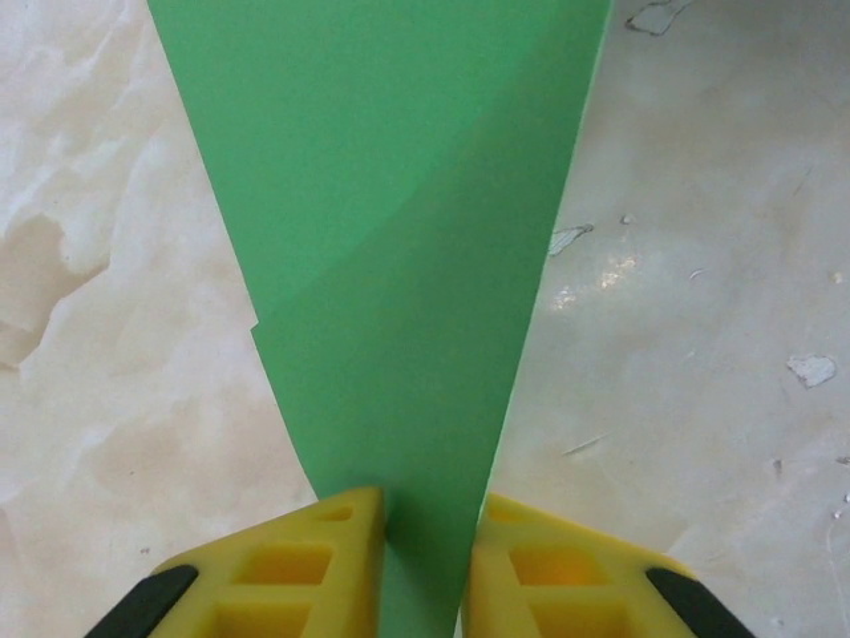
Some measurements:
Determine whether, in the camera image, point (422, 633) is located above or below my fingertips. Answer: Below.
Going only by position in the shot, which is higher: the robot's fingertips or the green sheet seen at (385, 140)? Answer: The green sheet seen at (385, 140).
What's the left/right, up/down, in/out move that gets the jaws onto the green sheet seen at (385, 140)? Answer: Left: 0 in; up: 2 in; forward: 2 in.
